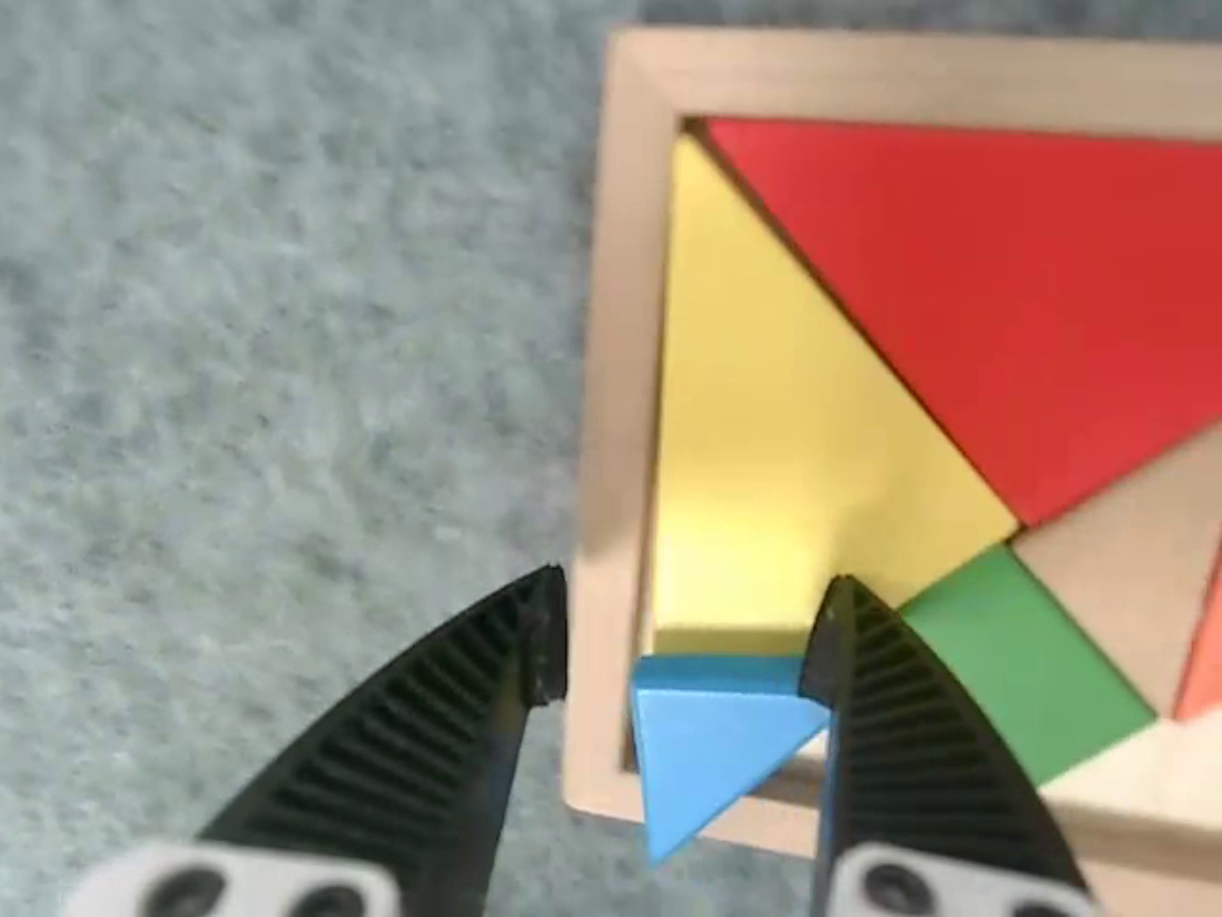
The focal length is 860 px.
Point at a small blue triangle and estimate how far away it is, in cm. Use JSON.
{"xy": [707, 734], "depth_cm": 12.9}
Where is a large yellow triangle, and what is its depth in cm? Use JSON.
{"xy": [764, 440], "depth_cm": 12.1}
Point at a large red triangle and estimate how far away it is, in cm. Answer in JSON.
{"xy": [1012, 268], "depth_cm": 10.5}
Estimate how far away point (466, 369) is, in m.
0.136
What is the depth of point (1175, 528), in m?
0.114
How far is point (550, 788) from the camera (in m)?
0.158
